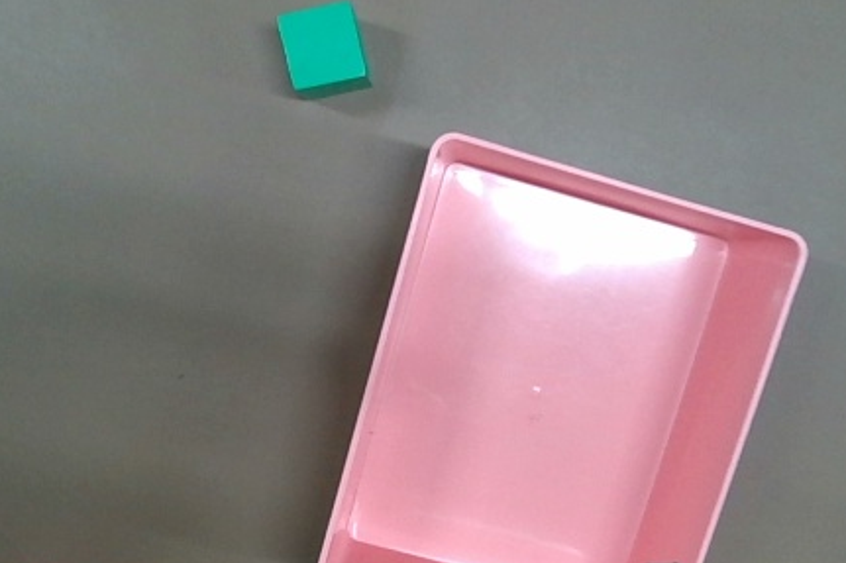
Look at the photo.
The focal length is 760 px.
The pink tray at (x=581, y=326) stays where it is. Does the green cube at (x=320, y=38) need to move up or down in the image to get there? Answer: down
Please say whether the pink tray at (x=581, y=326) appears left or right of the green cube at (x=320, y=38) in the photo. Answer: right
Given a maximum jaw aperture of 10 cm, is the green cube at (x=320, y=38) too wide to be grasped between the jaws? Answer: no
